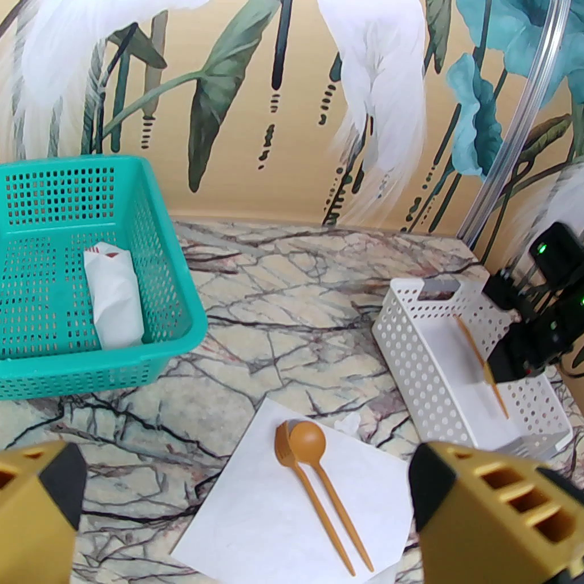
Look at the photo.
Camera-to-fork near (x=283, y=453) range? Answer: 33.2 cm
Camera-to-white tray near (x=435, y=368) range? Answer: 36.6 cm
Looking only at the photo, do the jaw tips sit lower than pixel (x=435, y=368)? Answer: yes
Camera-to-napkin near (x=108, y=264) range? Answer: 44.0 cm
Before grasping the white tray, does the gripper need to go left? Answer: no
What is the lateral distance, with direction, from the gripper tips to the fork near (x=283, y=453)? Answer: right by 4.5 cm
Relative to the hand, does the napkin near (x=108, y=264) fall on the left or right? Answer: left
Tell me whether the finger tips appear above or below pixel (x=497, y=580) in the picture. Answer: above
